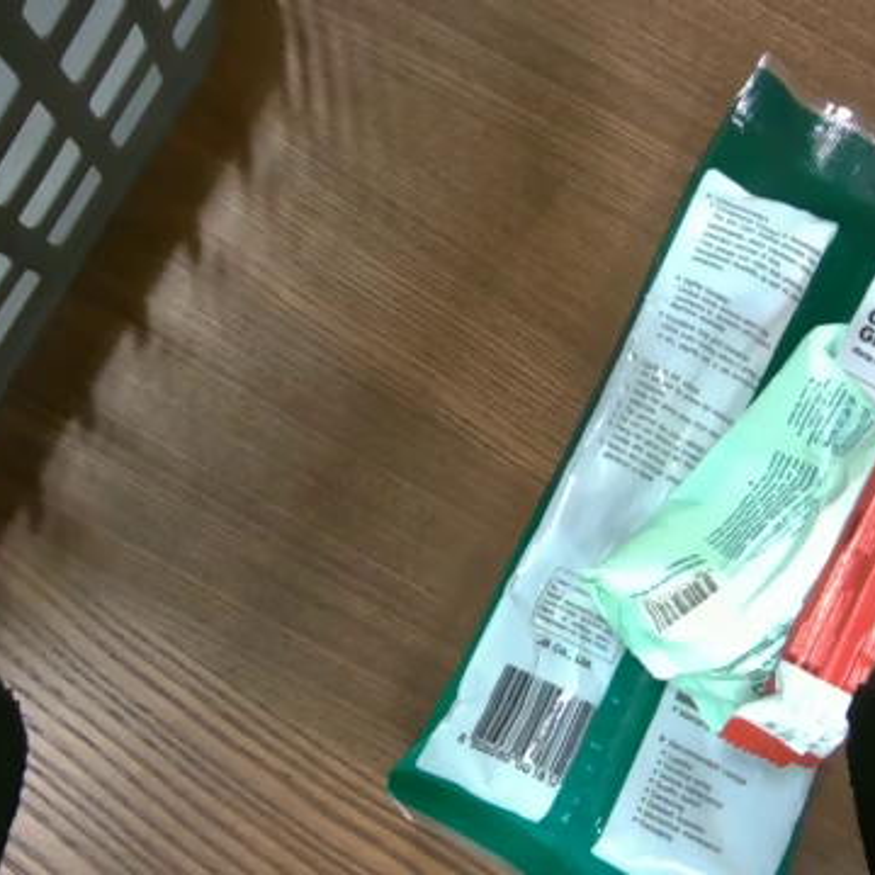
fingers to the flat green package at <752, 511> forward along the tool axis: 14.4 cm
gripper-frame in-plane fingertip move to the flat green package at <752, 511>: right: 9.9 cm / down: 5.8 cm
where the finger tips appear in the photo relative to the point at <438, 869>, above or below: above
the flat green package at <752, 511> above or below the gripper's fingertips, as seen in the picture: above
